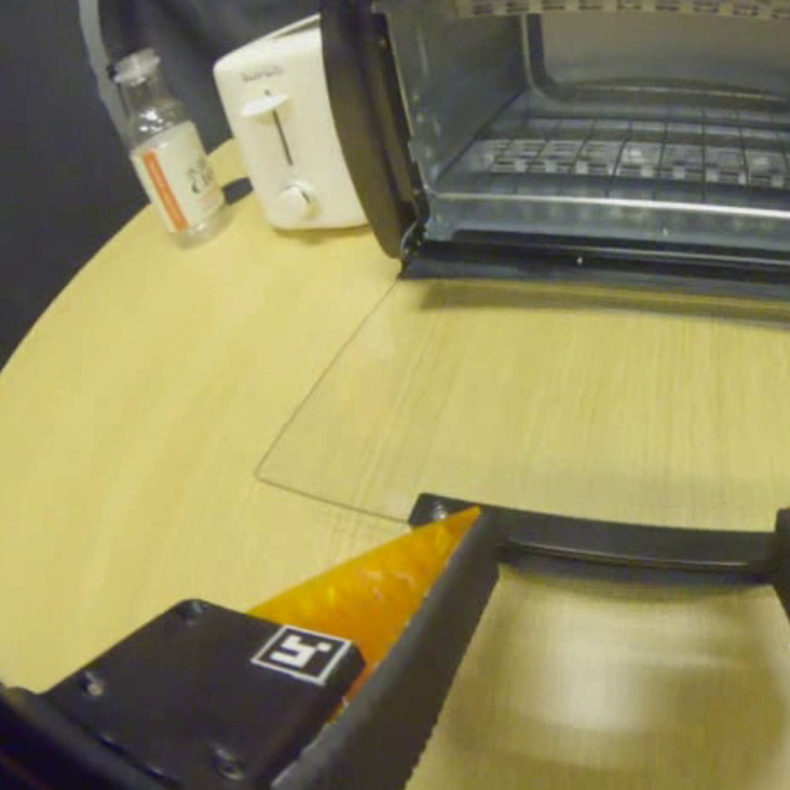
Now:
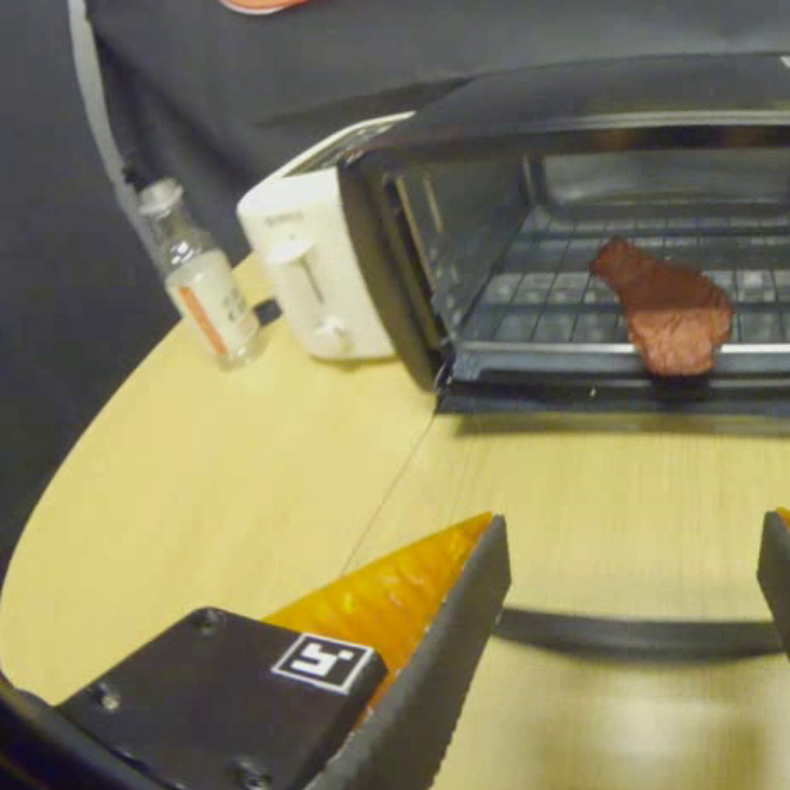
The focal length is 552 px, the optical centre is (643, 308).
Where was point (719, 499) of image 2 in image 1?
[714, 394]
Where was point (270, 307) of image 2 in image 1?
[239, 186]
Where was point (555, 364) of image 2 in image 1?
[539, 226]
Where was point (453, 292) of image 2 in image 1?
[432, 144]
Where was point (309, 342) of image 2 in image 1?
[273, 210]
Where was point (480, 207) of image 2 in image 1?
[471, 65]
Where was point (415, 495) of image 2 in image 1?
[365, 373]
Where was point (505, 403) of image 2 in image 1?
[479, 269]
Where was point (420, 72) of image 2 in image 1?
out of view
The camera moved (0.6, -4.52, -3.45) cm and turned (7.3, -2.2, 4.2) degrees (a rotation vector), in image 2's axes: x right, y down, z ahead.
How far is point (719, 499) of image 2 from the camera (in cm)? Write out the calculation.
In image 1: (714, 394)
Lens distortion: too large to triangulate
Depth by eye ≈ 28.1 cm
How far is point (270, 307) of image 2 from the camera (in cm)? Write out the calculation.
In image 1: (239, 186)
Lens distortion: too large to triangulate
Depth by eye ≈ 47.2 cm
